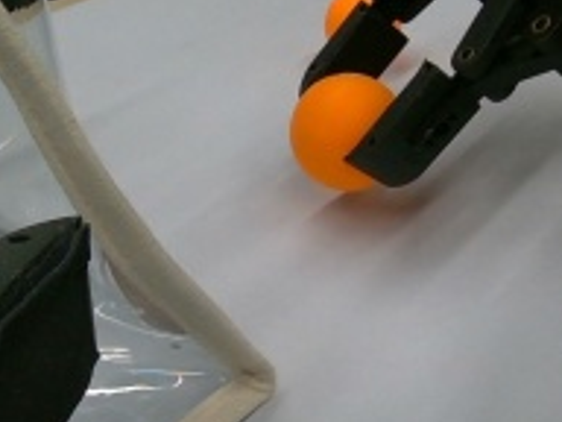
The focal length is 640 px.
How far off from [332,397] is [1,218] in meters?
0.158

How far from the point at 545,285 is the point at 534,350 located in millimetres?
30

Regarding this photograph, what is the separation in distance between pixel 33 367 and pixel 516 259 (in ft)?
0.574

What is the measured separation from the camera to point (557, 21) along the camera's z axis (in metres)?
0.171

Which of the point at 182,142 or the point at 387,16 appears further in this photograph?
the point at 182,142

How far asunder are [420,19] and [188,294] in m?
0.306

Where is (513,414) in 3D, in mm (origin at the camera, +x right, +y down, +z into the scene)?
(62, 54, 164)

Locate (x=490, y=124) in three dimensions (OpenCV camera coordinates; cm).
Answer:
(9.5, -3.9, 29.0)

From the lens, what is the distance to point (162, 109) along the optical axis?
0.323m

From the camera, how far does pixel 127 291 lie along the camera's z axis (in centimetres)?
15.1

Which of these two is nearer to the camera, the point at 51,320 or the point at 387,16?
the point at 51,320

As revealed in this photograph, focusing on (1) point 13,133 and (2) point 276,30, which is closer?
(1) point 13,133

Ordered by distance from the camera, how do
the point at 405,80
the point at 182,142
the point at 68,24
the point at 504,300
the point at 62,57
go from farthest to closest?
the point at 68,24 > the point at 62,57 > the point at 405,80 > the point at 182,142 > the point at 504,300

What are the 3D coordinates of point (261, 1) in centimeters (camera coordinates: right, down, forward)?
(-1.3, -14.4, 44.8)

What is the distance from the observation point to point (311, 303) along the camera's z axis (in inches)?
8.02

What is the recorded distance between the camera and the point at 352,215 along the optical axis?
0.789 feet

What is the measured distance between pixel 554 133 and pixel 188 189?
16.1cm

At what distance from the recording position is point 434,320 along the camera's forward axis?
19.4 cm

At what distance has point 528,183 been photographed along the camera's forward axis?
0.823ft

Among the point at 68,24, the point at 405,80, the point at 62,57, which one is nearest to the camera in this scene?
the point at 405,80

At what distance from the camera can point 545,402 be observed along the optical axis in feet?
0.545

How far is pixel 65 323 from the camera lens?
88 millimetres

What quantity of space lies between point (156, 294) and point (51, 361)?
0.203 ft
